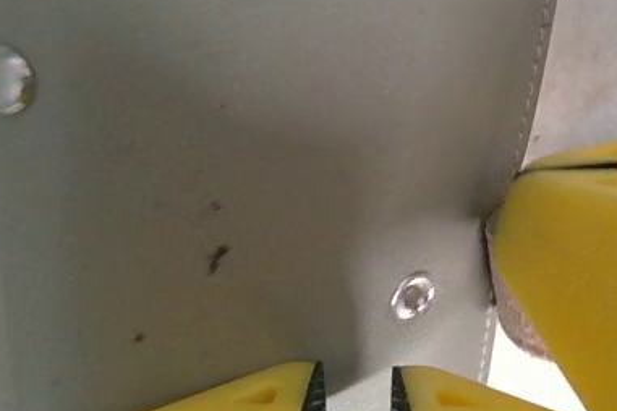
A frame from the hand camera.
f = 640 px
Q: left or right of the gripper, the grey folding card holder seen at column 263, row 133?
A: left
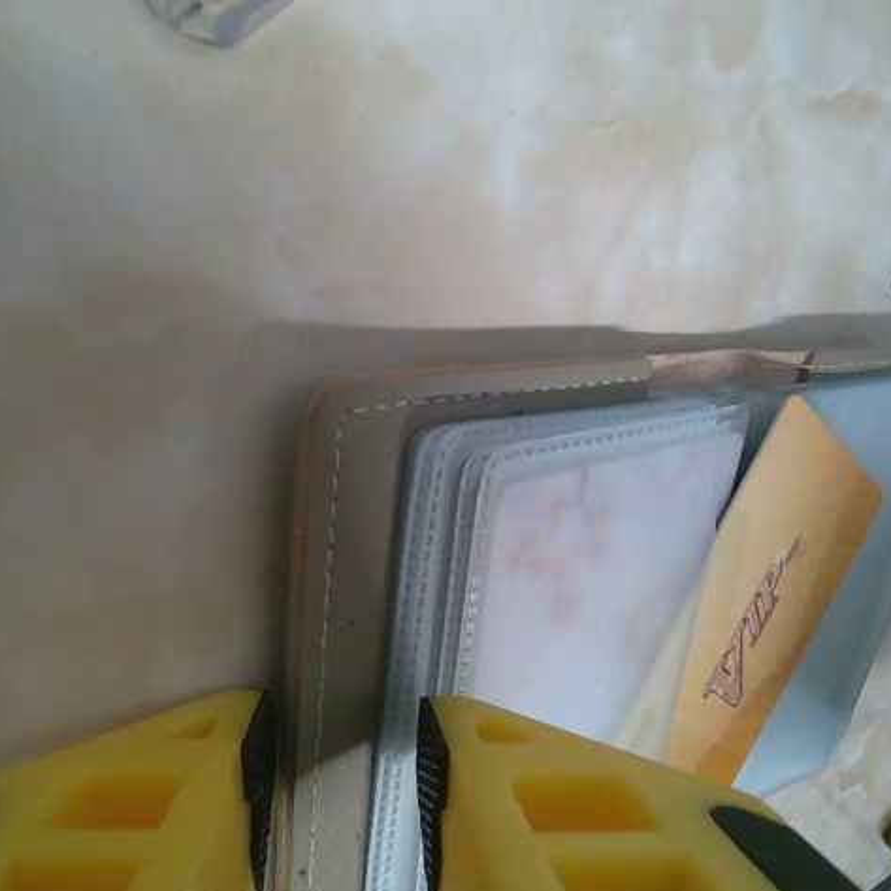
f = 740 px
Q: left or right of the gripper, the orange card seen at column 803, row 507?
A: right
